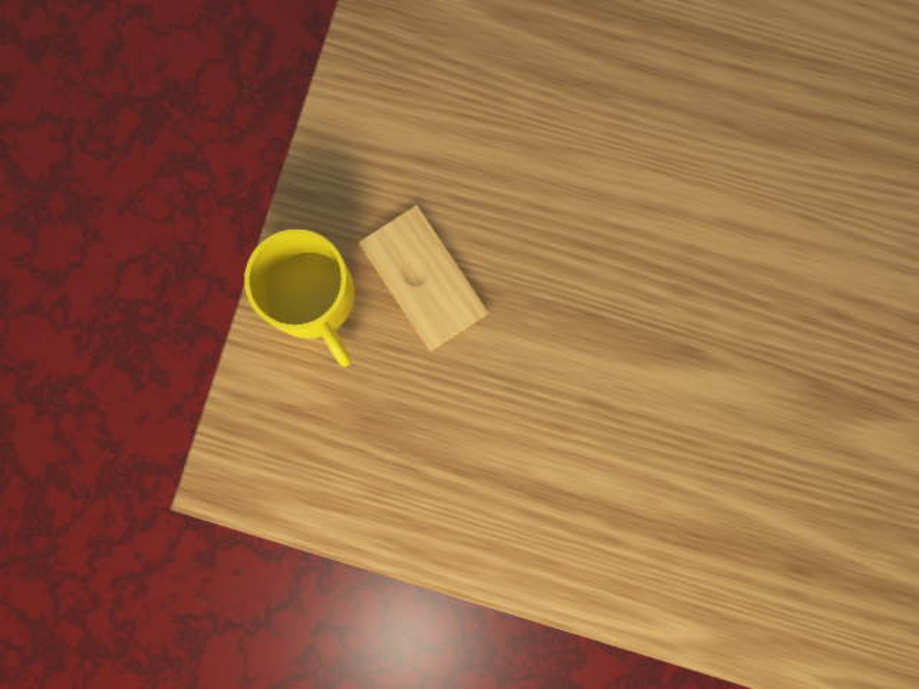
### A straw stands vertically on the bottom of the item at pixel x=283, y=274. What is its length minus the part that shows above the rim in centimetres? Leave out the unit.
6.9

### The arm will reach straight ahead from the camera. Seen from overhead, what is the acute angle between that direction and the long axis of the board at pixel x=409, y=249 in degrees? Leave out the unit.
32

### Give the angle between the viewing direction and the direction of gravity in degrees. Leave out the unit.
6

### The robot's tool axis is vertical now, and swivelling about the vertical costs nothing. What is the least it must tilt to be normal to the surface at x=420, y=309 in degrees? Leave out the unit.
0

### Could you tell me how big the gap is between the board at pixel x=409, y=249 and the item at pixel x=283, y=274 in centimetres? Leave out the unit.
2.1

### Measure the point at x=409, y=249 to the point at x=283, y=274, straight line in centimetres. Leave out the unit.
11.4

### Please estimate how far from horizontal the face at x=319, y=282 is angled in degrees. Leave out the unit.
0

